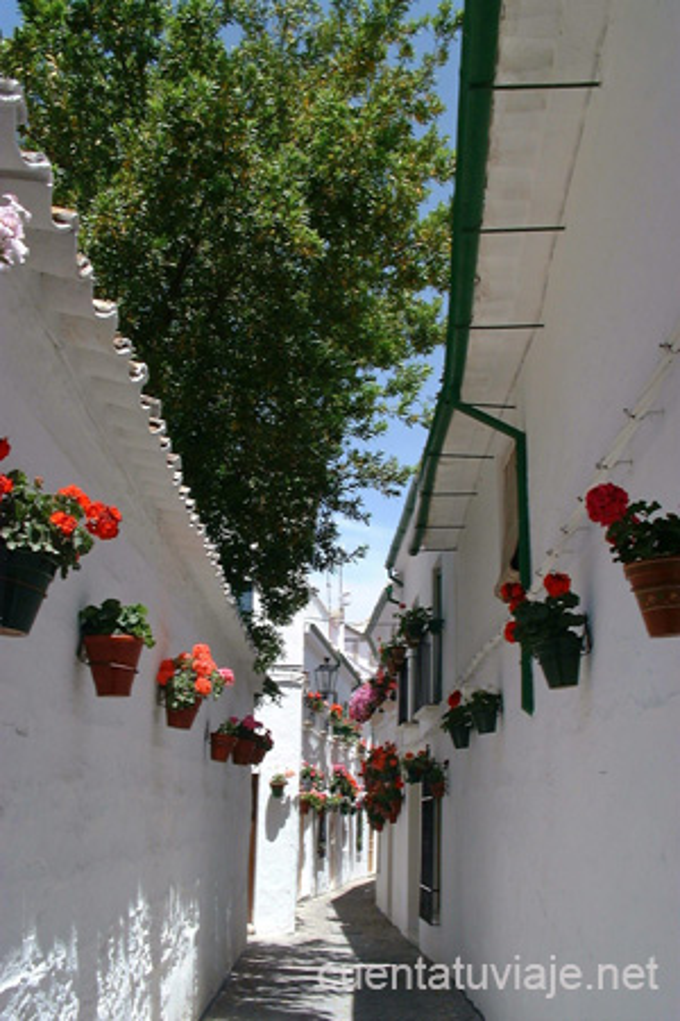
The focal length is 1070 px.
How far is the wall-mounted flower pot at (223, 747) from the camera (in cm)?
950.8
